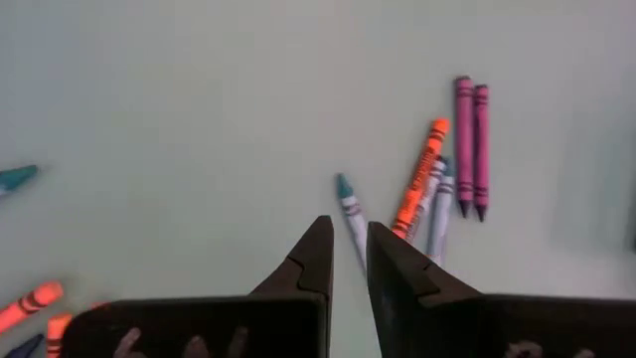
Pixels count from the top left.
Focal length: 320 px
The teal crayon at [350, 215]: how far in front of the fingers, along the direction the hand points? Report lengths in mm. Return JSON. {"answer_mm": 54}
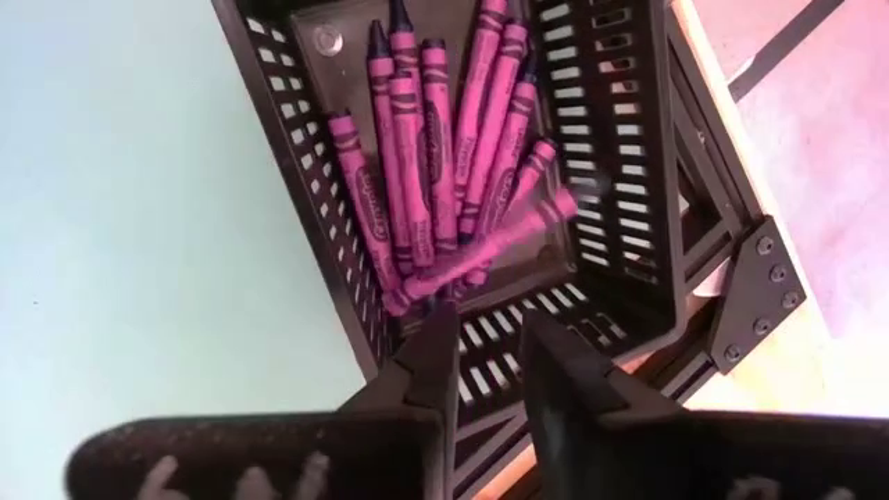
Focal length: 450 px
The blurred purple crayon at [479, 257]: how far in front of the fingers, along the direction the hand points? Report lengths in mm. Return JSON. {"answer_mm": 69}
